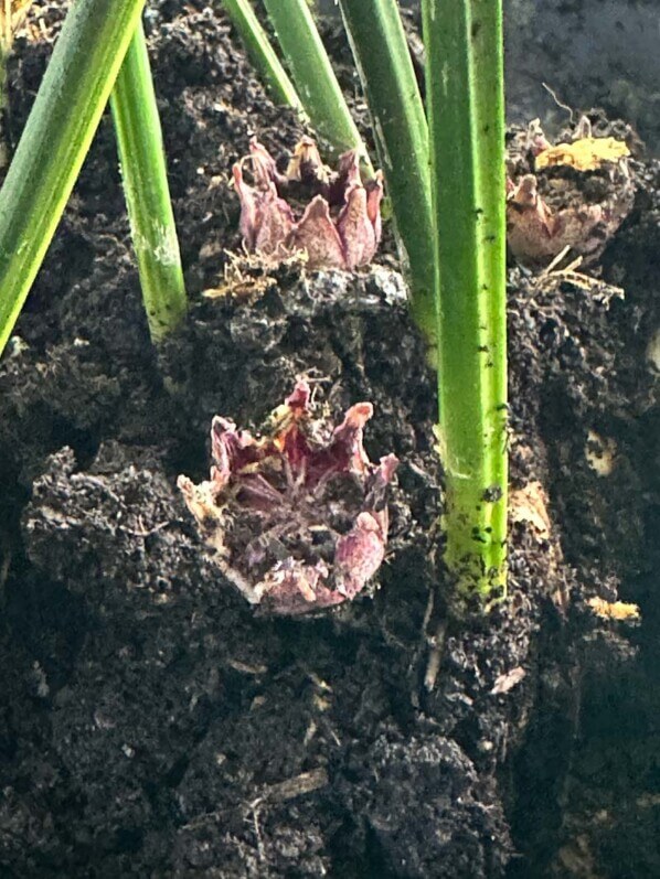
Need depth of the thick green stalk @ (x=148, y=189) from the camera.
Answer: 188 millimeters
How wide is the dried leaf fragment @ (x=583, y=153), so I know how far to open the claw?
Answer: 5 millimeters
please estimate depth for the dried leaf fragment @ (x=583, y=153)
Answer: 218 millimeters
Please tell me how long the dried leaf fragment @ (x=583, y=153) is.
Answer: 13 millimeters
